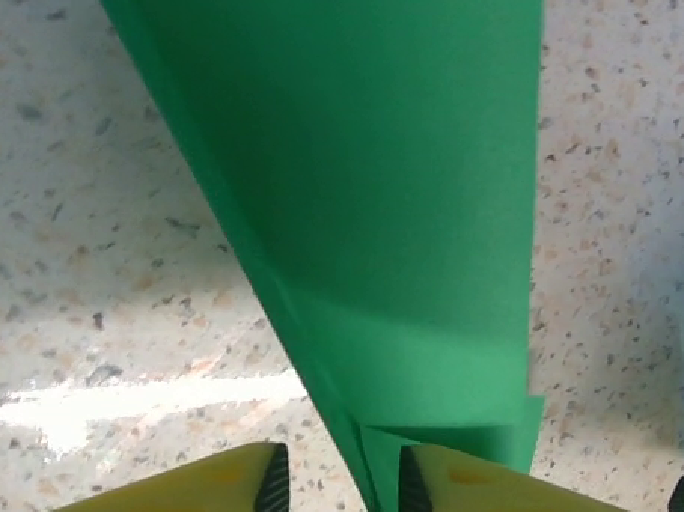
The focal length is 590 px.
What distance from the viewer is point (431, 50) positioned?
11.8cm

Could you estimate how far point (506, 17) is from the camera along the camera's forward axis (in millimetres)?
121

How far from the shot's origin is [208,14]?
107mm

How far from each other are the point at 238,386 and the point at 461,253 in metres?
0.06

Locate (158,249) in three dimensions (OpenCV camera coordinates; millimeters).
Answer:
(-37, -1, 118)

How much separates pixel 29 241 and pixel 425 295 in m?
0.08

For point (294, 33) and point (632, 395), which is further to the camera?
point (632, 395)

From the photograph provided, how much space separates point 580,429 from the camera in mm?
163

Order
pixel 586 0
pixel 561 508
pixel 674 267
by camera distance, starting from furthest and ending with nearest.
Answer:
pixel 674 267, pixel 586 0, pixel 561 508

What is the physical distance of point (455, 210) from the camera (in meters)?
0.13

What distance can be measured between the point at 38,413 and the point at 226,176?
0.06m

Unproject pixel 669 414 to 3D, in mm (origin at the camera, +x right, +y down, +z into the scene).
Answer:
(95, 46, 170)

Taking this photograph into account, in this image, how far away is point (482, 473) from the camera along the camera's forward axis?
77mm

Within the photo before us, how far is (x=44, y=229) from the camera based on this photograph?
0.365ft

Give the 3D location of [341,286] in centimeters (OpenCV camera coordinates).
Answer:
(0.0, 0.7, 12.7)

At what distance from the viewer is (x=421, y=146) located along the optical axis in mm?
122

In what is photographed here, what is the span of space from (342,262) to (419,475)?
56mm

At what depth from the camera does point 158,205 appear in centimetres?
11.6

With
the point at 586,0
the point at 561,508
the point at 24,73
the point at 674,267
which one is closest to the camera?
the point at 561,508

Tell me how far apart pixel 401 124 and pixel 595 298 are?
0.237ft

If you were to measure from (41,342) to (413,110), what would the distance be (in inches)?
3.50

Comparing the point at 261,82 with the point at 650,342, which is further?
the point at 650,342
